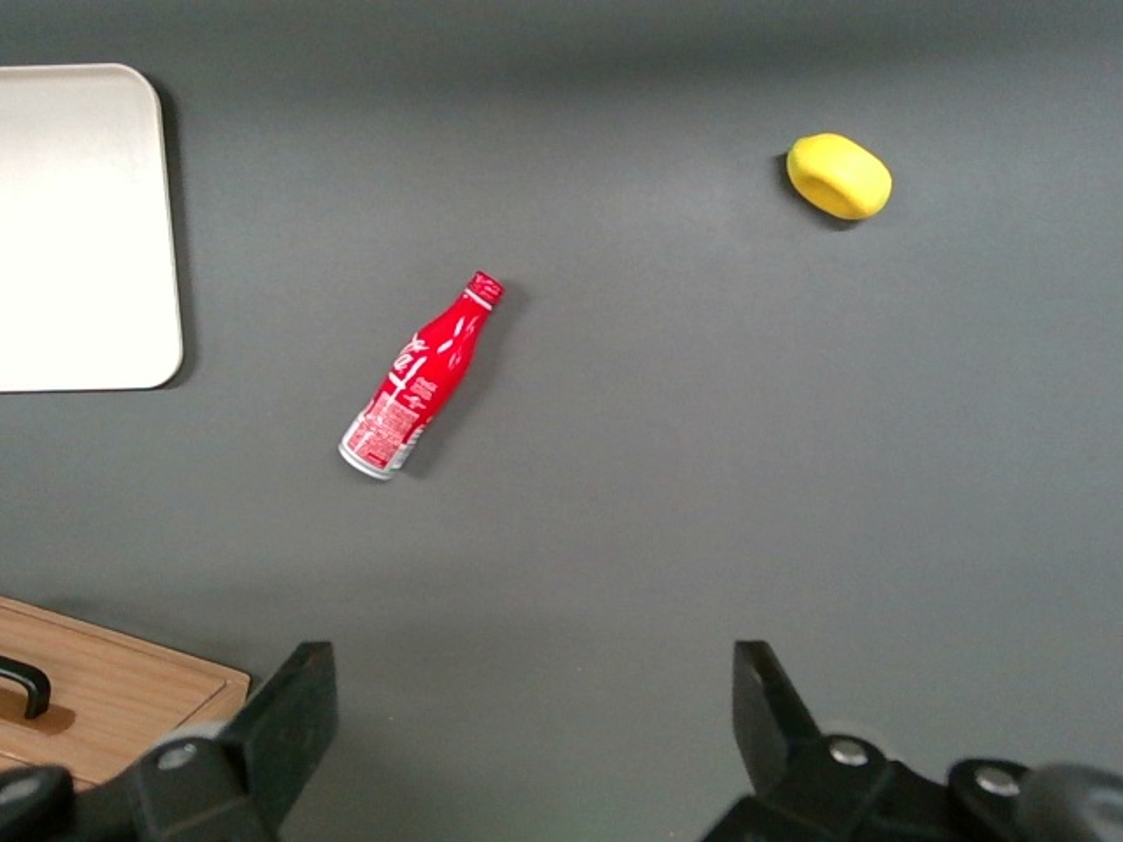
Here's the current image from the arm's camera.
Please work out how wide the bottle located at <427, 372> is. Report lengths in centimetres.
5.1 centimetres.
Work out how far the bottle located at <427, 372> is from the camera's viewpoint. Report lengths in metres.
0.531 metres.
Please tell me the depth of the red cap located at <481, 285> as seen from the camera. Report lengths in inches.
21.3 inches.
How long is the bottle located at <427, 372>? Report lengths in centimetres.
18.7 centimetres.
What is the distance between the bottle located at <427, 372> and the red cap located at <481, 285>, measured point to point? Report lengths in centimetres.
8.3 centimetres.
